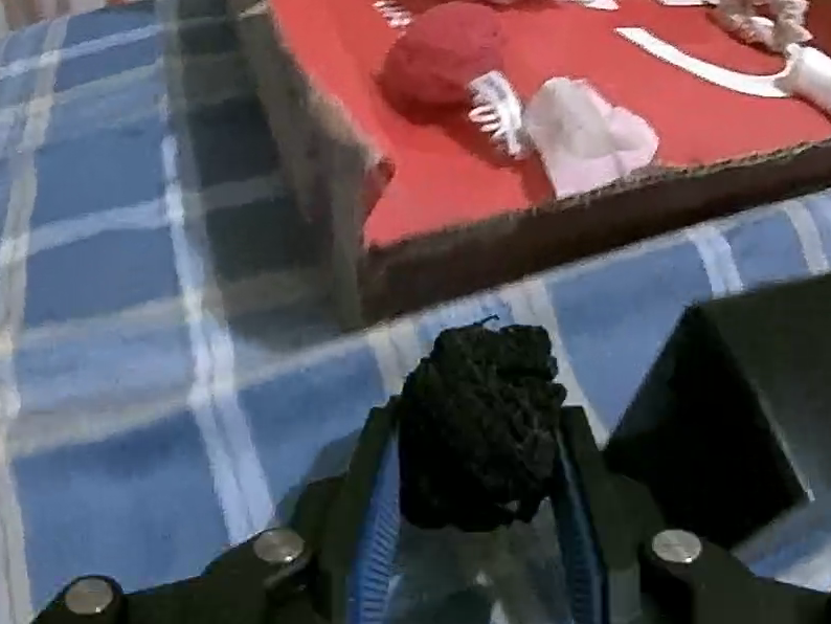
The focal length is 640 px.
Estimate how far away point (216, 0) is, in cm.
31.7
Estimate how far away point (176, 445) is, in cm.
14.1
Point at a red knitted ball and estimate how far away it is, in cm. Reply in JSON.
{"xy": [443, 57], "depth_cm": 22.9}
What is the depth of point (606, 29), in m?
0.321
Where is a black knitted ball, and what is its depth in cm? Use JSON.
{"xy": [480, 426], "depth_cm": 10.5}
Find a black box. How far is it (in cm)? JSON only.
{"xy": [788, 364], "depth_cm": 9.9}
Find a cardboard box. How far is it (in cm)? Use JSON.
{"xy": [359, 206], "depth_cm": 14.3}
